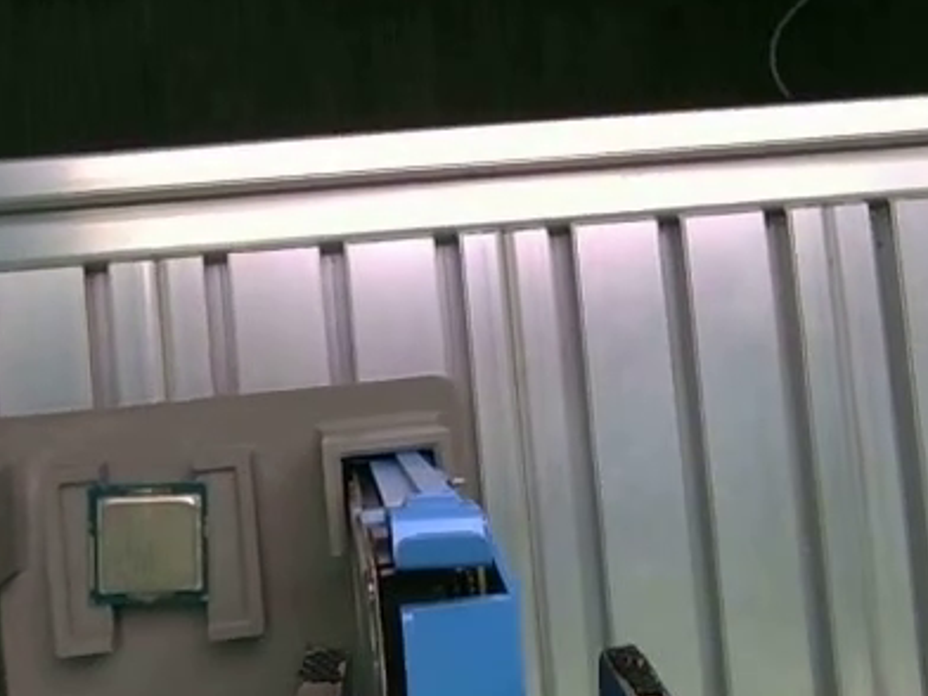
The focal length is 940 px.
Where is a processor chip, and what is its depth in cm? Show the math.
Position in the image: (145, 526)
Opposite edges: (147, 486), (147, 604)
Apparent size = 604 - 486 = 118 px
Physical size: about 3.7 cm
Depth = focal length * physical size / apparent size = 940 * 3.7 / 118 = 29.5 cm
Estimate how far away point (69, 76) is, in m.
1.121
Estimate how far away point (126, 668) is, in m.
0.297
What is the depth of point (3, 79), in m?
1.116
